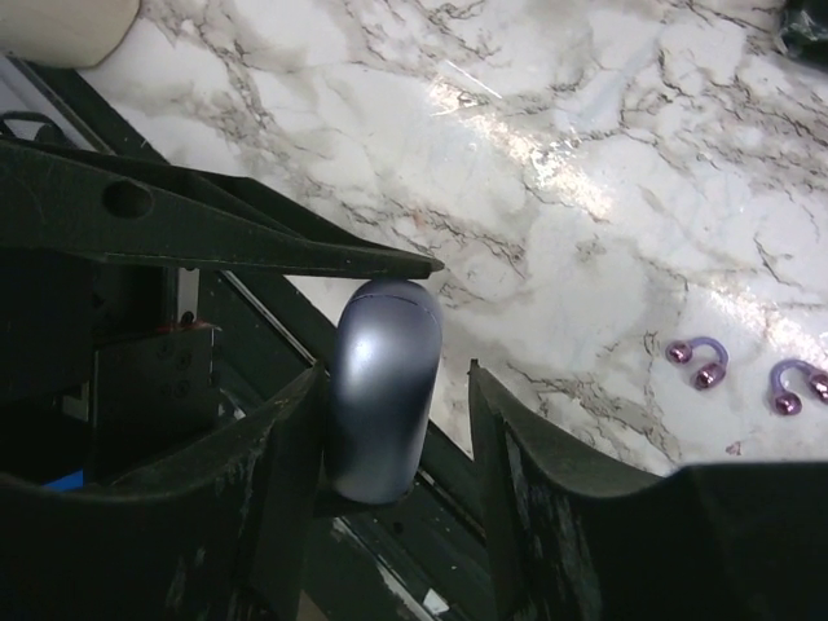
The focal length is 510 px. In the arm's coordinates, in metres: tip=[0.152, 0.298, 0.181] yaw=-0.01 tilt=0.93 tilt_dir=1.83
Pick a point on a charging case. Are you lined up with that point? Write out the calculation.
Charging case: pixel (382, 414)
Going straight down, the gripper lands at: (396, 380)
Offset right in the picture ≈ 0.008 m, ignoring height (the point only appears left of the landing spot because of the viewpoint)
Offset up in the picture ≈ -0.005 m
Picture right, in the arm's axes = (cos(yaw), sin(yaw)) = (cos(-0.01), sin(-0.01)) = (1.000, -0.010)
Picture up, in the arm's axes = (-sin(yaw), cos(yaw)) = (0.010, 1.000)
Move = offset right · picture right + offset up · picture up = 0.008 · (1.000, -0.010) + (-0.005) · (0.010, 1.000) = (0.008, -0.005) m
Target = tip + move = (0.152, 0.298) + (0.008, -0.005) = (0.160, 0.293) m
Length of the move = √(0.008² + (-0.005)²) = 0.009 m
Lined up (within 0.02 m)? 0.009 < 0.02, so yes
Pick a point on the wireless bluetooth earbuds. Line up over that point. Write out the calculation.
Wireless bluetooth earbuds: pixel (705, 378)
Going straight down, the gripper lands at: (396, 380)
Offset right in the picture ≈ 0.108 m
Offset up in the picture ≈ -0.014 m
Picture right, in the arm's axes = (cos(yaw), sin(yaw)) = (cos(-0.01), sin(-0.01)) = (1.000, -0.010)
Picture up, in the arm's axes = (-sin(yaw), cos(yaw)) = (0.010, 1.000)
Move = offset right · picture right + offset up · picture up = 0.108 · (1.000, -0.010) + (-0.014) · (0.010, 1.000) = (0.108, -0.015) m
Target = tip + move = (0.152, 0.298) + (0.108, -0.015) = (0.260, 0.283) m
Length of the move = √(0.108² + (-0.015)²) = 0.109 m
Already lined up (within 0.02 m)? 0.109 ≥ 0.02, so no
